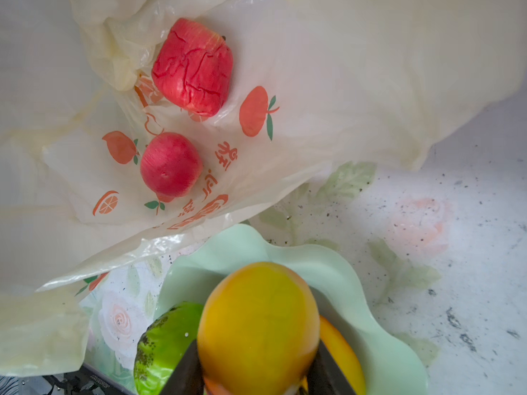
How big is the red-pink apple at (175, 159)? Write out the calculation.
True size ≈ 5.9 cm
Endpoints: (150, 188), (191, 142)
Size in the image = √((191 − 150)² + (188 − 142)²) = 62 px
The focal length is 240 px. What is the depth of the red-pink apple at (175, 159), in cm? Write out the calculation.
Depth = focal length × true size ÷ size in the image = 240 × 5.9 ÷ 62 = 22.8 cm
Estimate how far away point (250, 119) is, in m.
0.239
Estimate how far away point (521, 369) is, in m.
0.165
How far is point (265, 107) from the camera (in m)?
0.231
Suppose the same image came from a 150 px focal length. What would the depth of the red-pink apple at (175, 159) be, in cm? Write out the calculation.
Depth = focal length × true size ÷ size in the image = 150 × 5.9 ÷ 62 = 14.3 cm
